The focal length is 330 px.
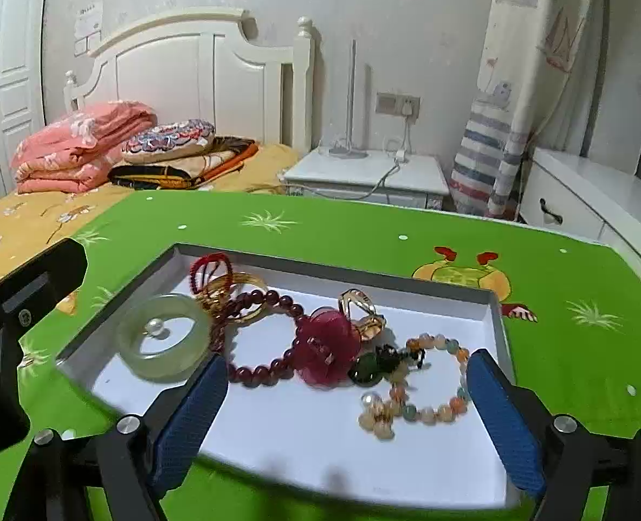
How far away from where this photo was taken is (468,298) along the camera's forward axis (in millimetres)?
244

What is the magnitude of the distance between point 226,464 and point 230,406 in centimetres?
5.7

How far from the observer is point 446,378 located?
0.666 feet

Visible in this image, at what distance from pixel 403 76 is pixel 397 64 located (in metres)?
0.055

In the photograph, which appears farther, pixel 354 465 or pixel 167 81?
pixel 167 81

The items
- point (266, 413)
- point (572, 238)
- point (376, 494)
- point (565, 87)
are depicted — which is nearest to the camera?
point (376, 494)

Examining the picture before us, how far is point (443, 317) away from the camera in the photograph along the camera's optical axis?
0.253 m

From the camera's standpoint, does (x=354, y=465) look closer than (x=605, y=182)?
Yes

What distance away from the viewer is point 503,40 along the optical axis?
2.459 feet

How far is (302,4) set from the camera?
1060 millimetres

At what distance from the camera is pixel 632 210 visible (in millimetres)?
351

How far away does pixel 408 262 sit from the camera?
330 millimetres

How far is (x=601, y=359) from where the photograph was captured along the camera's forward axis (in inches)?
7.88

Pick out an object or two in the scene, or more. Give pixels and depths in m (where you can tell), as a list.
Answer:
- pastel bead bracelet (436,382)
- gold ring (360,309)
- red knotted cord (208,271)
- gold bangle (238,290)
- crimson fabric flower (328,347): 0.200 m
- dark green stone (366,371): 0.203 m

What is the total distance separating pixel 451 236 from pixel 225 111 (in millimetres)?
1292

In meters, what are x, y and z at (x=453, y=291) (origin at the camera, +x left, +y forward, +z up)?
(-0.103, 0.245, -0.024)

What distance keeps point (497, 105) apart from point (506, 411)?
40.93 inches

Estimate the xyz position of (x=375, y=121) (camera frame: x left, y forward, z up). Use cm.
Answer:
(-21.4, 126.6, 56.7)
